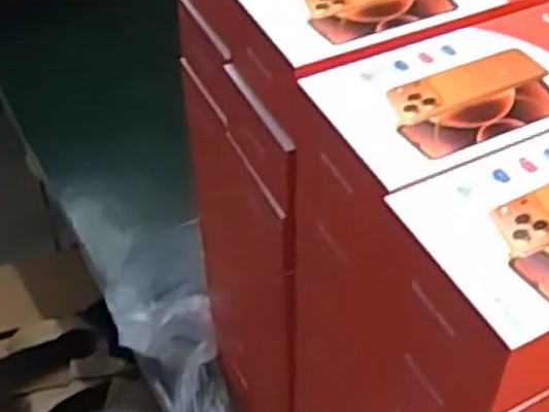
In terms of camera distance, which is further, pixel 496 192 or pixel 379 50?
pixel 379 50

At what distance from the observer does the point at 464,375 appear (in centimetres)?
33.6

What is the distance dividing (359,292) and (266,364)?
1.206 feet

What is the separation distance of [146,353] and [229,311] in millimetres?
136

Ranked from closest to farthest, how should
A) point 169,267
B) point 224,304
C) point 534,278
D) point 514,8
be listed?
point 534,278, point 514,8, point 224,304, point 169,267

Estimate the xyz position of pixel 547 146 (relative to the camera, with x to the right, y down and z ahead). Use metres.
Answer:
(0.130, -0.028, 0.369)

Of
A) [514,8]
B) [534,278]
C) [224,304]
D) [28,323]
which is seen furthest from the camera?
[28,323]

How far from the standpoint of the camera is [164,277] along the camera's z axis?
925mm

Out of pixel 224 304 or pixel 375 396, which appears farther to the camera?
pixel 224 304

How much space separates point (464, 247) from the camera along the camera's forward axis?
1.069ft

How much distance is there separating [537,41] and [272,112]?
15.7cm

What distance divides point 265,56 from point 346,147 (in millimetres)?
98

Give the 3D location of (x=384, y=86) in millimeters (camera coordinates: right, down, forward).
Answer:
(57, -62, 405)

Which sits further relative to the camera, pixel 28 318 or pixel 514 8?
pixel 28 318

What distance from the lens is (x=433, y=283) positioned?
0.33 m

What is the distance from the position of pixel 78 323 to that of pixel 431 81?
0.99 metres

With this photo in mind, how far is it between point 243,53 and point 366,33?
3.40 inches

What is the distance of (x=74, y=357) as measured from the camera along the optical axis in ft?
4.01

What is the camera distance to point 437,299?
333mm

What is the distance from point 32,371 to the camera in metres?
1.20

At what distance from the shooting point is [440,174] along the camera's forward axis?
356mm

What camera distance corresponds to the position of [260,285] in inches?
28.49

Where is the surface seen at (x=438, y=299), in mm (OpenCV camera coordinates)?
(69, 39, 331)
